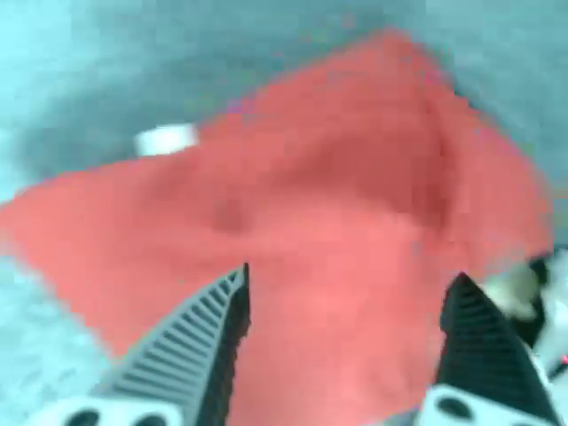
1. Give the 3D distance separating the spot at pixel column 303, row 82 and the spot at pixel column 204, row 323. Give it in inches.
It's about 3.3 inches.
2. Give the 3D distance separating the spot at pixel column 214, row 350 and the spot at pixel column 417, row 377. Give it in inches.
It's about 6.9 inches.
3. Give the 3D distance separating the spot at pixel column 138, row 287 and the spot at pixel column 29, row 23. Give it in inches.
It's about 4.6 inches.
